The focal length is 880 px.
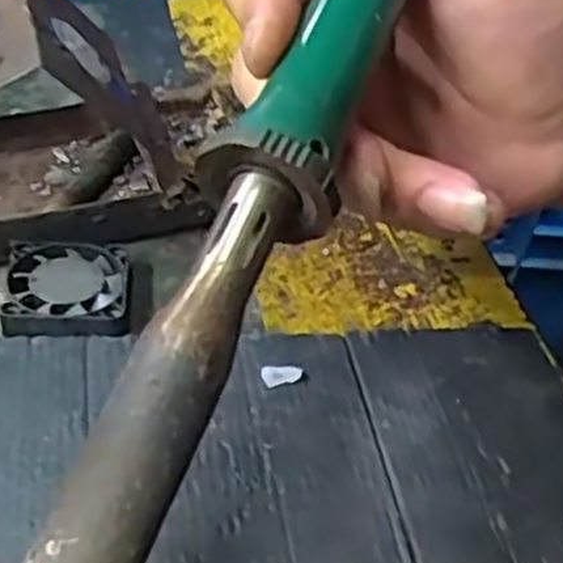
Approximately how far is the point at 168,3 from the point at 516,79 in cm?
29.3

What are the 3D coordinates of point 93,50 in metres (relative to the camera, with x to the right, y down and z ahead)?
(-0.066, -0.081, 0.310)

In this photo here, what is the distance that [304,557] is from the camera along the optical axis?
8.81 inches

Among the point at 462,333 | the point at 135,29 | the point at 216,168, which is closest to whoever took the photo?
the point at 216,168

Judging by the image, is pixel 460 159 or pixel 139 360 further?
pixel 460 159

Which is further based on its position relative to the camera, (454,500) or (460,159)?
(460,159)

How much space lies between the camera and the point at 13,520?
223 millimetres

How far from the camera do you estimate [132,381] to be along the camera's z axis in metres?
0.168

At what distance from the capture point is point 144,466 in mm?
160

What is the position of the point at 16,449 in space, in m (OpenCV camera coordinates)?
(-0.074, 0.047, 0.239)

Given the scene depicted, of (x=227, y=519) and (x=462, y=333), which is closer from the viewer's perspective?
(x=227, y=519)

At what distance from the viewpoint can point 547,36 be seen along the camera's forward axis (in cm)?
23.6

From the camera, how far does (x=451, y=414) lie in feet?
0.873

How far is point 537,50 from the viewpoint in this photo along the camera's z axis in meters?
0.238

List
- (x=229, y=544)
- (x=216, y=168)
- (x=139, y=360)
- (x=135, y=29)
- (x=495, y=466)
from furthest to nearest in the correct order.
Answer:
(x=135, y=29) > (x=495, y=466) > (x=229, y=544) > (x=216, y=168) > (x=139, y=360)

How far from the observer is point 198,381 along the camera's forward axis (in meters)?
0.170

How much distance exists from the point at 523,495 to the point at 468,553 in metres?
0.027

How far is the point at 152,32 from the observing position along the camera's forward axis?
46.1 centimetres

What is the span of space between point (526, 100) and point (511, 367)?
0.085 m

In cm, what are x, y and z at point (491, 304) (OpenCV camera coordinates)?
(7.3, 0.8, 31.2)

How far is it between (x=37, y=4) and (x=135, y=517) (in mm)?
194

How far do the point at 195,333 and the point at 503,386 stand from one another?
0.449 feet

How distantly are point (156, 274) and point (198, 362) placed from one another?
0.145 metres
